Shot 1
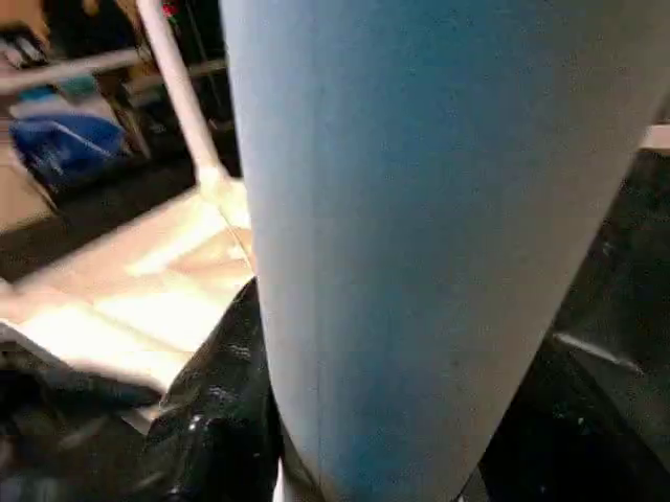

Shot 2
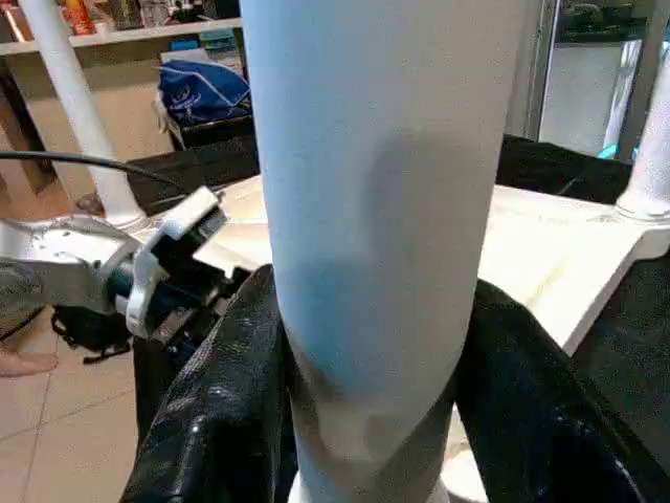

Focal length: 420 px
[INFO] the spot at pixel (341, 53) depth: 45 millimetres
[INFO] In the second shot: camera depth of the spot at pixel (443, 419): 79 millimetres
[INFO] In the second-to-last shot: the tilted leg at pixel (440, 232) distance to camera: 47 millimetres
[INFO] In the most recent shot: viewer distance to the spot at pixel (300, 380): 74 millimetres
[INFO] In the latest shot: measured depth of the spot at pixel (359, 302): 61 millimetres
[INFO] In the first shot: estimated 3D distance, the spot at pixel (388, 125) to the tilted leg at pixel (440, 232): 13 millimetres
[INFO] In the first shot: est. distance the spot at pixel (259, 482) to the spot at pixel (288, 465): 10 millimetres
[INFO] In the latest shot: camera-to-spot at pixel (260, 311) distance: 70 millimetres
